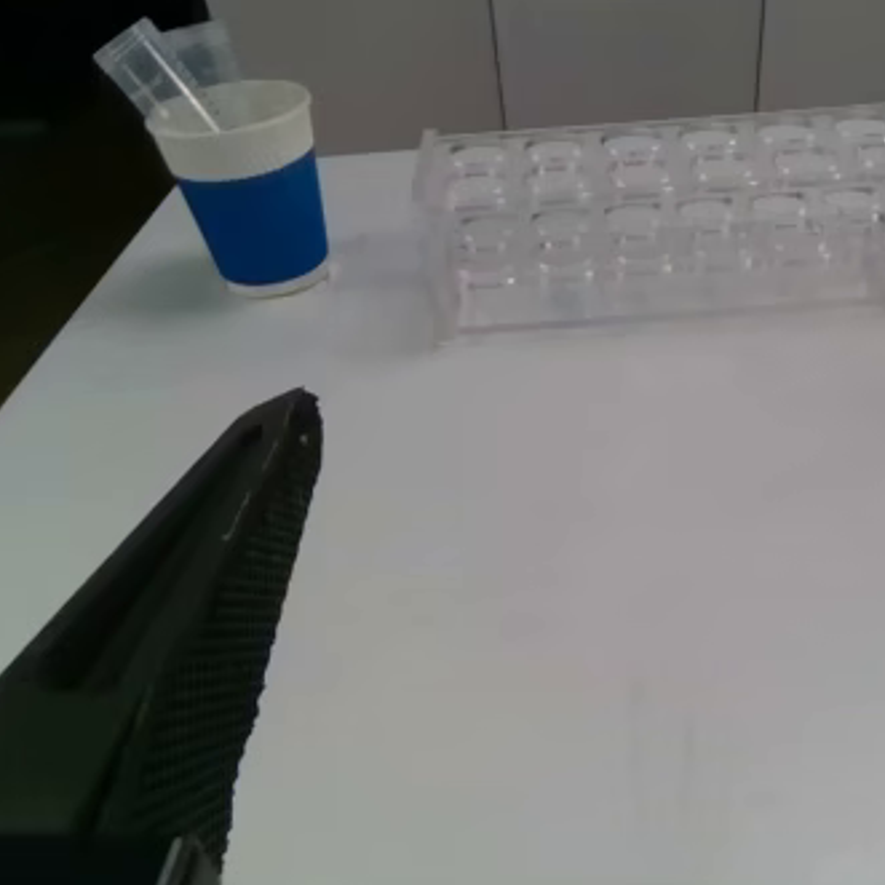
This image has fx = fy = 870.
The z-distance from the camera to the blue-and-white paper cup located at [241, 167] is 40.5 centimetres.
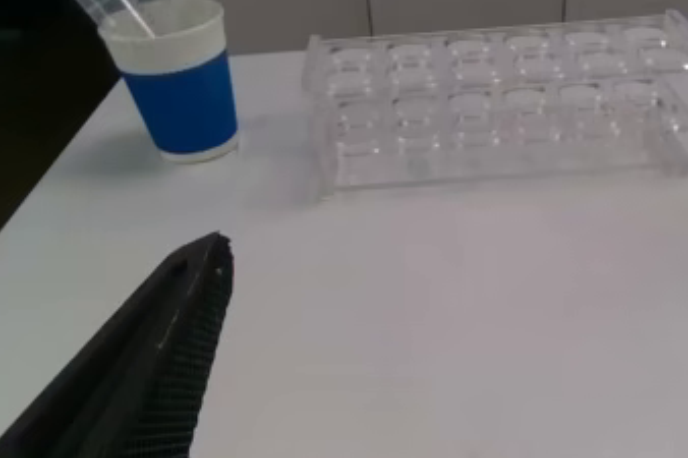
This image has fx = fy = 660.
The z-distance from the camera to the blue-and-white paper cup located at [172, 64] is 40.5 centimetres.
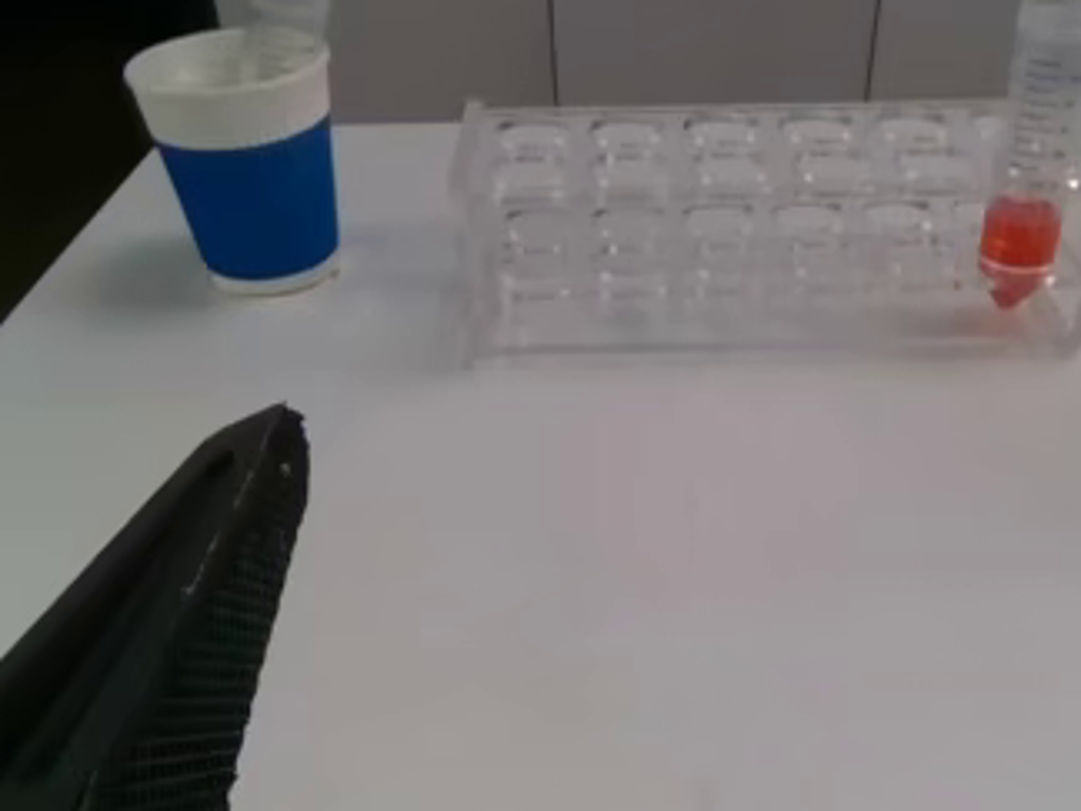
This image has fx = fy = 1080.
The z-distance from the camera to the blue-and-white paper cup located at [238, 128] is 40.9 centimetres.
